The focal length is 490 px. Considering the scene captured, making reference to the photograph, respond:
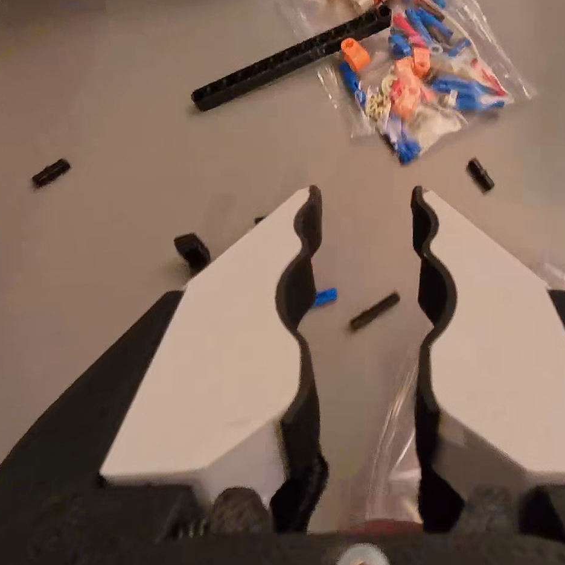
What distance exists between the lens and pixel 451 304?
88mm

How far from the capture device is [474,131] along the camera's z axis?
21.4 cm

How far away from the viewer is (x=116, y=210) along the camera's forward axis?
233 millimetres

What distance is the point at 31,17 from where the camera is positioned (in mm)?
261

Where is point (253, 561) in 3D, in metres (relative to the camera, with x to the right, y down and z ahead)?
(-0.002, 0.028, 0.055)

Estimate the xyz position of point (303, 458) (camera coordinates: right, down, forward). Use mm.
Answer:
(5, 27, 80)

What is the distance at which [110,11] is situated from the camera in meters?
0.256

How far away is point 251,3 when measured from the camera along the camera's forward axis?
246mm

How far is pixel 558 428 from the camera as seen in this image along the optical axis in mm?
65

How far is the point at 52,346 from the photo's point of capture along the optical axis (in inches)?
8.85

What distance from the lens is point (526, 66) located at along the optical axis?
0.216 m
